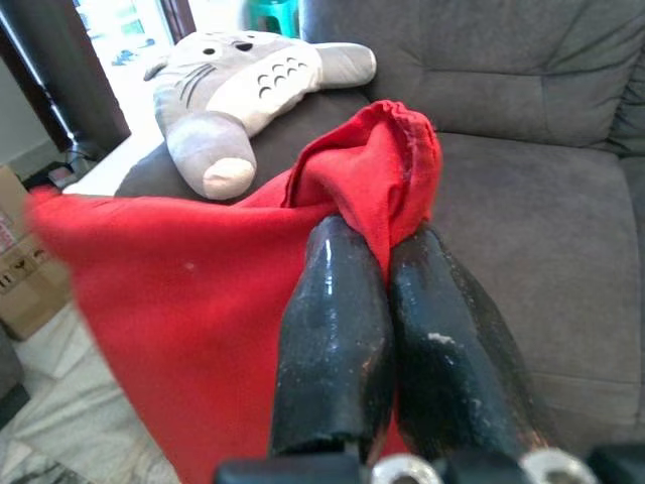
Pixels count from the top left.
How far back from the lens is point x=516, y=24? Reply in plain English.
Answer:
The depth of point x=516, y=24 is 76.5 cm.
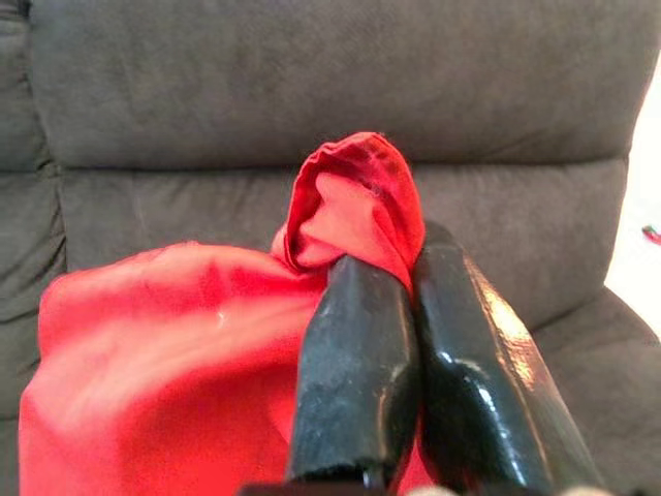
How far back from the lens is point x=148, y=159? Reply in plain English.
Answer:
The depth of point x=148, y=159 is 46.8 cm.
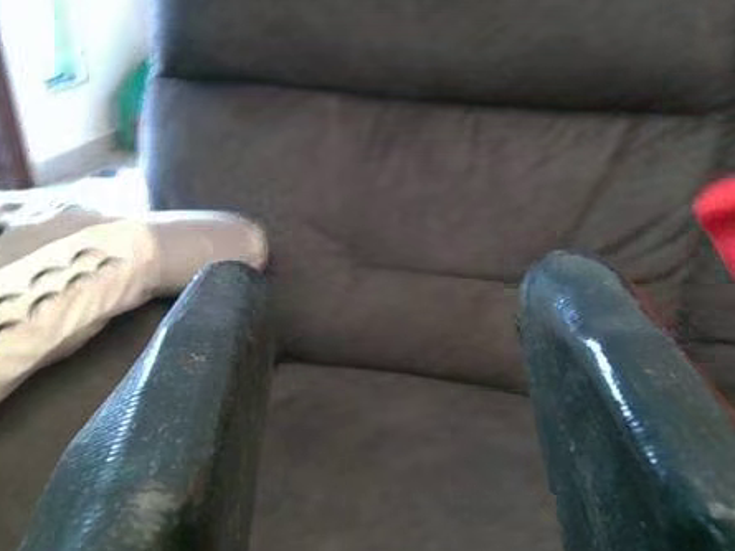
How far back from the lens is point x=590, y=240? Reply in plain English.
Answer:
The depth of point x=590, y=240 is 72.2 cm.
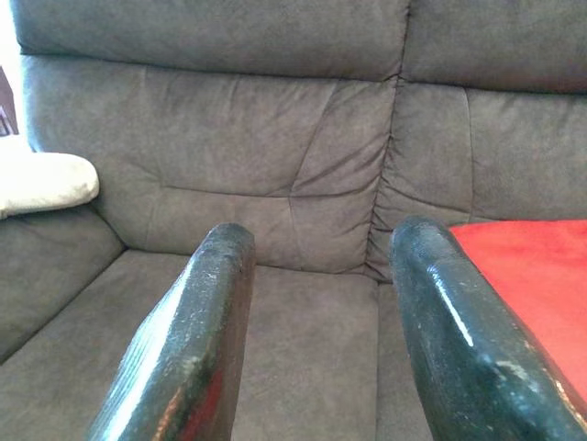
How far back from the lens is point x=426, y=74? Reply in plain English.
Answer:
The depth of point x=426, y=74 is 55.9 cm.
